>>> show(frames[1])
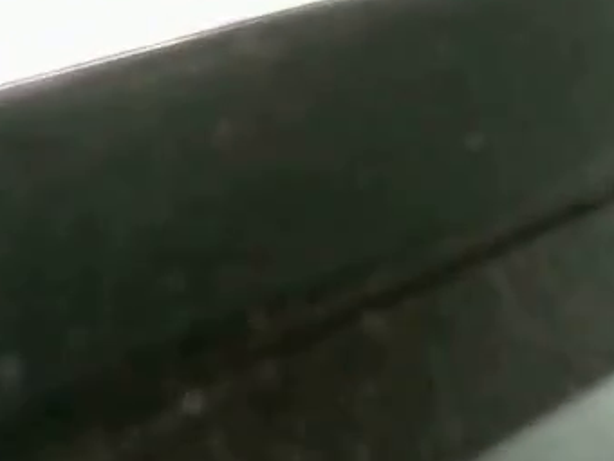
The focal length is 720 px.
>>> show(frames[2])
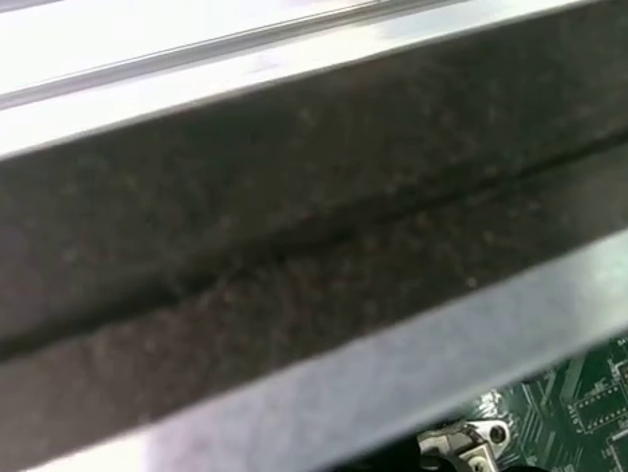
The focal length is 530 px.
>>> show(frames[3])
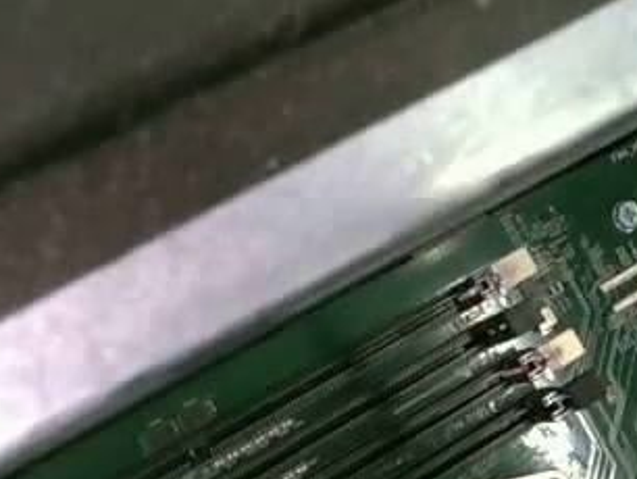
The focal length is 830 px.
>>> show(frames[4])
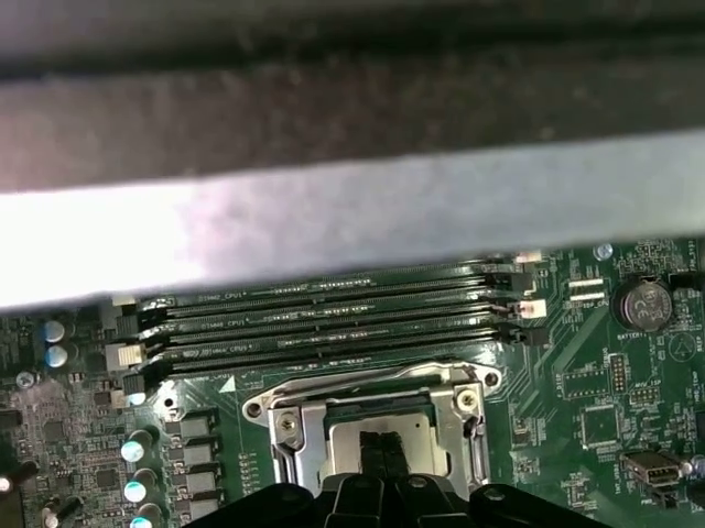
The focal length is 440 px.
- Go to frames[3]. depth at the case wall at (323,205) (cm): 3.8
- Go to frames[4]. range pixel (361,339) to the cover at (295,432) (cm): 4.3
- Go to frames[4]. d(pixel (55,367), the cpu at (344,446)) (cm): 11.3
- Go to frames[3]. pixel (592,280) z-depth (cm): 19.7
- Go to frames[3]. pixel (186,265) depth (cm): 3.6
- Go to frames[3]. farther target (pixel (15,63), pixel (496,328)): pixel (496,328)
